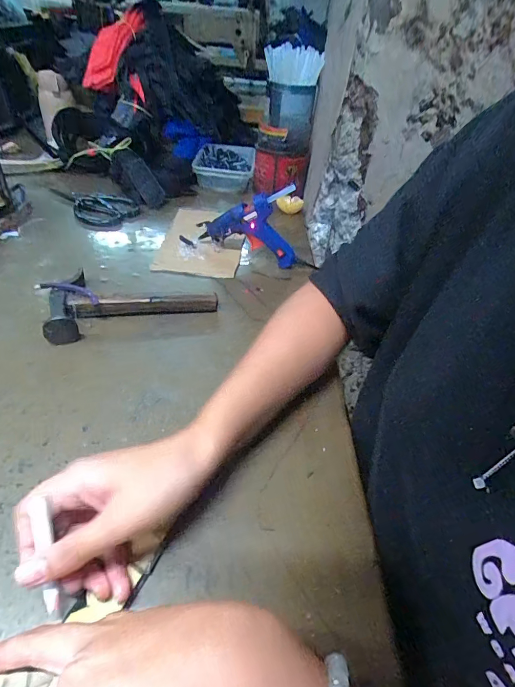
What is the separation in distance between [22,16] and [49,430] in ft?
5.399

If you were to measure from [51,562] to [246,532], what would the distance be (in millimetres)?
128

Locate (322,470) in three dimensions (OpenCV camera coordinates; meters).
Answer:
(0.056, 0.109, 0.324)

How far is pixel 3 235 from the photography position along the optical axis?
555 millimetres

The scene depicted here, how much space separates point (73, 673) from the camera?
16.4cm

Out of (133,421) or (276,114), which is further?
(276,114)

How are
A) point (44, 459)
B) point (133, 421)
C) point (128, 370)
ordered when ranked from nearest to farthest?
point (44, 459), point (133, 421), point (128, 370)

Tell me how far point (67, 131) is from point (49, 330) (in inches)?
24.75

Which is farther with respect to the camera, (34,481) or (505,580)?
(34,481)

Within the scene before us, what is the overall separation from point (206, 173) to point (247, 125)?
19.98 inches

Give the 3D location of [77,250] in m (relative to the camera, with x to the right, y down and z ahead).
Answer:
(-0.259, -0.134, 0.544)

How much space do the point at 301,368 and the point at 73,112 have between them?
787 mm

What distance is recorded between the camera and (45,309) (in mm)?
437

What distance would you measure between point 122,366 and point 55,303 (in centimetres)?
11.2

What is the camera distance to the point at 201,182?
0.728m

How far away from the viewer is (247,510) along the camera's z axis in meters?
0.294

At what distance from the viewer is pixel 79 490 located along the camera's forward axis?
0.747 feet

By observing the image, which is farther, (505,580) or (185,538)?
(185,538)

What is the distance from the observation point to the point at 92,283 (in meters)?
0.486

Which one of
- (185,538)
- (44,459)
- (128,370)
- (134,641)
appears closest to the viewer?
(134,641)

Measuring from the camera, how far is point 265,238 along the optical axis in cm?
53.4

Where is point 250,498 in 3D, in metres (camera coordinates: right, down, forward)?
(-0.006, 0.123, 0.300)

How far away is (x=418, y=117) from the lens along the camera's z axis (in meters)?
0.475
